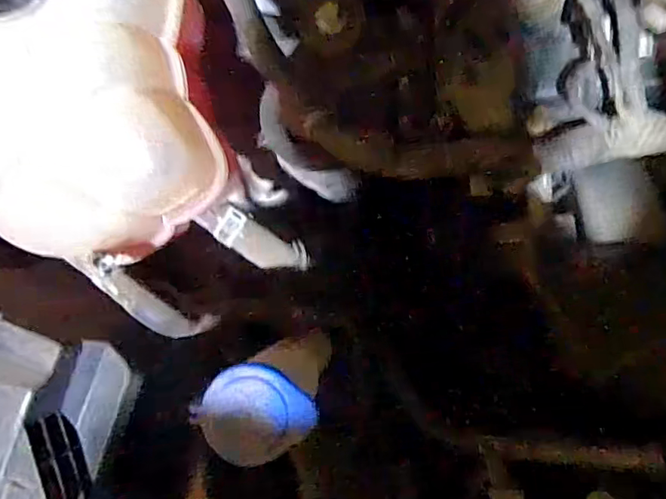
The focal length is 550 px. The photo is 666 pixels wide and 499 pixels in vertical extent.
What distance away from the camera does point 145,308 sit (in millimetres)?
337

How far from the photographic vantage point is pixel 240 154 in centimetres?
56.6

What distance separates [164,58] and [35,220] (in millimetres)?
124

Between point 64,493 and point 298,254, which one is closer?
point 64,493

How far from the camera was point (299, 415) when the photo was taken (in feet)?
1.00

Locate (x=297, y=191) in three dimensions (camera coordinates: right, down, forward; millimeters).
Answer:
(-34, -62, 573)

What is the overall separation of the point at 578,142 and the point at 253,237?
0.815 feet

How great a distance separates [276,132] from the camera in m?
0.47

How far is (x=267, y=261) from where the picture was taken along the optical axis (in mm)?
423

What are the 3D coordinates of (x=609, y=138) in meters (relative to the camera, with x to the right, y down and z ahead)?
(0.193, -0.078, 0.361)

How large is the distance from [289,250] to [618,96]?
0.850 feet

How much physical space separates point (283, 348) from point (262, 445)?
0.341ft

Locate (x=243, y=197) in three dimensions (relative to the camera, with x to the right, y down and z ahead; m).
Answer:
(-0.091, -0.057, 0.583)

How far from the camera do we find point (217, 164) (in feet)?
1.17

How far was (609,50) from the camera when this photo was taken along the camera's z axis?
0.34 meters

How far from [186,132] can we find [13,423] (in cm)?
18.0

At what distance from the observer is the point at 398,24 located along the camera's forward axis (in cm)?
41.7

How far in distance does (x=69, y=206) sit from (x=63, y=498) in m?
0.17

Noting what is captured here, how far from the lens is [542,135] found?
0.39 metres
